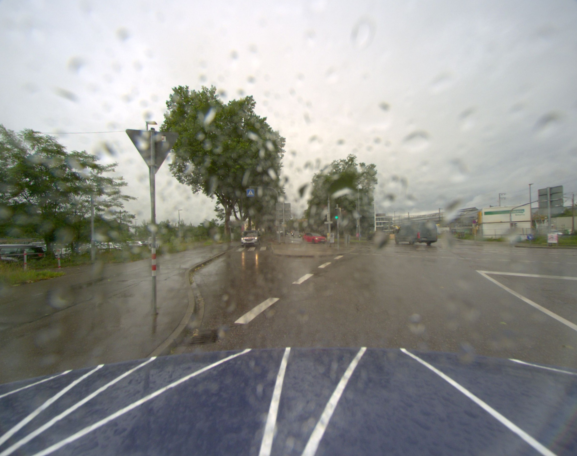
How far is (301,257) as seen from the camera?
1294 cm

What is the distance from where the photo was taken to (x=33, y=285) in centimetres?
665

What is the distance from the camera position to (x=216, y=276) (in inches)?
342

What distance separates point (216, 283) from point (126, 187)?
10803 millimetres

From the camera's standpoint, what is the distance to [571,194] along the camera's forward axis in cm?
3976

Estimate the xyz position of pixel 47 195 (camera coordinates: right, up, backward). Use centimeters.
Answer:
(-1139, 152, -1064)

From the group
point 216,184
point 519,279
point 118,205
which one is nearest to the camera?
point 519,279

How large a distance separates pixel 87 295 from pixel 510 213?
55.3m

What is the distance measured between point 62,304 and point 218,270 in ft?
17.6

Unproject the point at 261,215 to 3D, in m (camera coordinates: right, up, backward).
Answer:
(-9.74, 4.23, -79.12)

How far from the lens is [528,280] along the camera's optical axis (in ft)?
21.7

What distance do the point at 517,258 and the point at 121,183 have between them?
72.8 ft

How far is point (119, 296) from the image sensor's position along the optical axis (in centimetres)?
571

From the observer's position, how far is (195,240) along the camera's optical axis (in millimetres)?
32481

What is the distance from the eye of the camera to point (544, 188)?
22.3 m

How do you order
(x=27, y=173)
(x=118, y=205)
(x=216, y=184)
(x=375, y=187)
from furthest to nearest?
(x=375, y=187), (x=216, y=184), (x=118, y=205), (x=27, y=173)

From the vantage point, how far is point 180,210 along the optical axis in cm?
3045

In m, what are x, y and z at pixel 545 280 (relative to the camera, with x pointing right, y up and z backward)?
(7.62, -1.57, -6.59)

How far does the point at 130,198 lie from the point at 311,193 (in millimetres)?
56480

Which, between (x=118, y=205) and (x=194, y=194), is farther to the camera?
(x=194, y=194)

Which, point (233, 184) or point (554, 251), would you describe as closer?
point (554, 251)

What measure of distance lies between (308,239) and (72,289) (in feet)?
80.8

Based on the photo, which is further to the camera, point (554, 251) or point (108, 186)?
point (554, 251)
